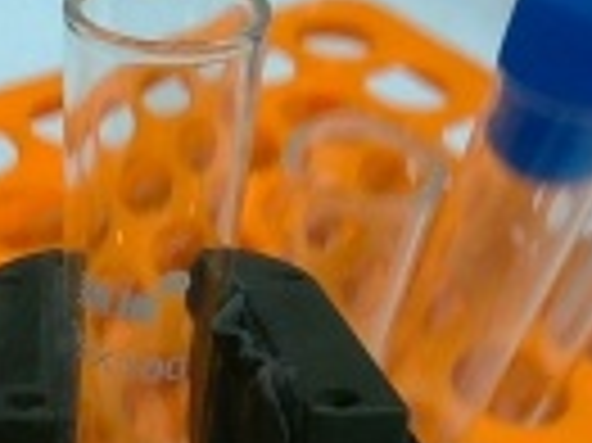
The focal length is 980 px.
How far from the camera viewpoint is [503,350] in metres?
0.126

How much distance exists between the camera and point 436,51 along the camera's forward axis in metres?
0.230

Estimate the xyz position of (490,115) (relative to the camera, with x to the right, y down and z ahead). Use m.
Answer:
(0.019, -0.010, 0.108)

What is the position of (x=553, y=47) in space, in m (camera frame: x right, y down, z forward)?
(0.022, -0.015, 0.099)

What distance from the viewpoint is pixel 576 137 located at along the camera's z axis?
105mm

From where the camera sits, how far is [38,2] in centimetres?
31.6

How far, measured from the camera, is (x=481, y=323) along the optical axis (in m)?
0.122

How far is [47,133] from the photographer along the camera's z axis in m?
0.190

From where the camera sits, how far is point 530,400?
0.498ft

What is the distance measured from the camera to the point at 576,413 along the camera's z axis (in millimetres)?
156

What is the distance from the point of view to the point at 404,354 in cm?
11.7
